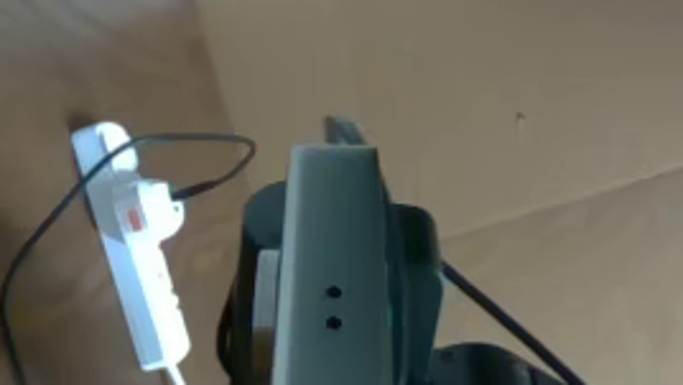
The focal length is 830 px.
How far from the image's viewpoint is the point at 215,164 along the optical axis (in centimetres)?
101.4

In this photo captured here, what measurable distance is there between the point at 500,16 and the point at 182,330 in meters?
0.533

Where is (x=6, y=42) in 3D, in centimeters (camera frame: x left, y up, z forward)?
(25.6, 11.5, 62.7)

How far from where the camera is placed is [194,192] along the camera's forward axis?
91.1 centimetres

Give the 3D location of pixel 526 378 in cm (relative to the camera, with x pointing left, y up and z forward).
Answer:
(-7.5, -7.6, 33.9)

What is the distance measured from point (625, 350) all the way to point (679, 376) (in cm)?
6.6

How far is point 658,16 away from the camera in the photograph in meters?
0.937

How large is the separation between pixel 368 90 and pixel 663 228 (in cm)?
38.6

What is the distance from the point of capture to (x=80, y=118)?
71.0 cm

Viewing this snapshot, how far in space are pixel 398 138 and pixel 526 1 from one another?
22.3 centimetres

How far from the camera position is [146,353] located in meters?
0.675

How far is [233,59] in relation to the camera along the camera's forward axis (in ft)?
3.636

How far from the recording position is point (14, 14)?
0.653 meters

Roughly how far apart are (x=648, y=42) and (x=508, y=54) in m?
0.159

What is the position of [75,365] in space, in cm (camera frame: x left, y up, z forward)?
(19.0, -12.3, 59.0)

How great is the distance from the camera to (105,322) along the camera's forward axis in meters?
0.646

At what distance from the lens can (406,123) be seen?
1.018m
